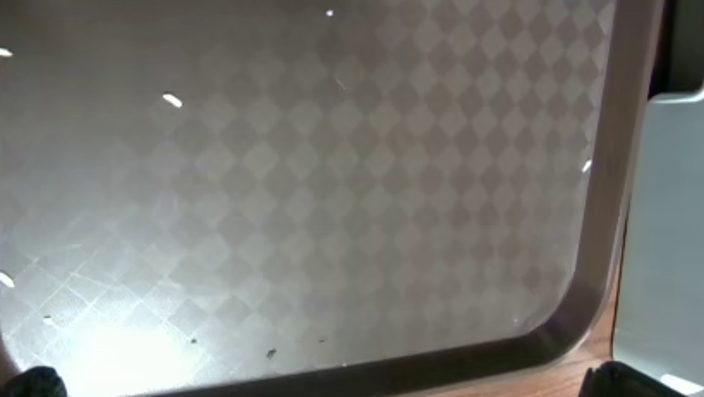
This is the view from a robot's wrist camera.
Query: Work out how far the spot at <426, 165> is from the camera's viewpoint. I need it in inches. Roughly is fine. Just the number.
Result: 10
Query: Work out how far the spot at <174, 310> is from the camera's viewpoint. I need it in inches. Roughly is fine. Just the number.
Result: 8
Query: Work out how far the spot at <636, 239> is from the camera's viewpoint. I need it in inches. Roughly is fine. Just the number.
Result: 13
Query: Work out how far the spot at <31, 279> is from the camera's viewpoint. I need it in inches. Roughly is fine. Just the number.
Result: 7
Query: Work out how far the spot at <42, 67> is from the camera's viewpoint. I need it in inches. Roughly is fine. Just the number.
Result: 7
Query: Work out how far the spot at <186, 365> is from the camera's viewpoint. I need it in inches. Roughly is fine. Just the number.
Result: 9
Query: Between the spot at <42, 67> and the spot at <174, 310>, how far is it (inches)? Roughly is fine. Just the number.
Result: 4
